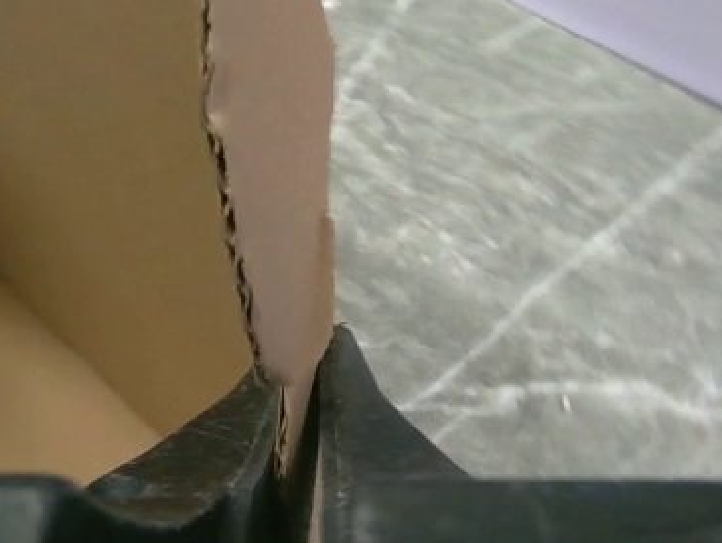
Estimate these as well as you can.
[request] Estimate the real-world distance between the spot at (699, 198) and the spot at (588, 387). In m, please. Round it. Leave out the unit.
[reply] 0.16
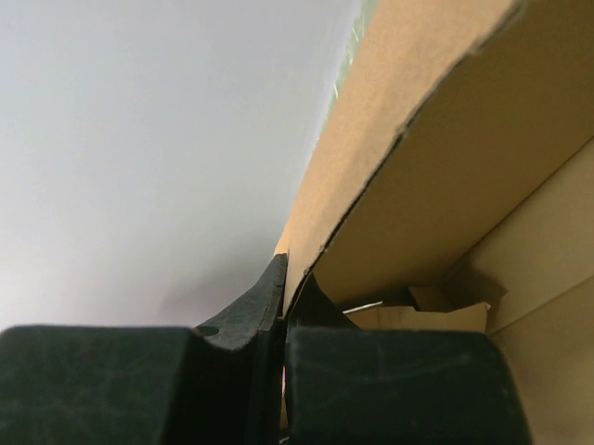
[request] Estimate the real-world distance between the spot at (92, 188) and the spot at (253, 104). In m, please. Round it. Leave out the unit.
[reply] 0.28
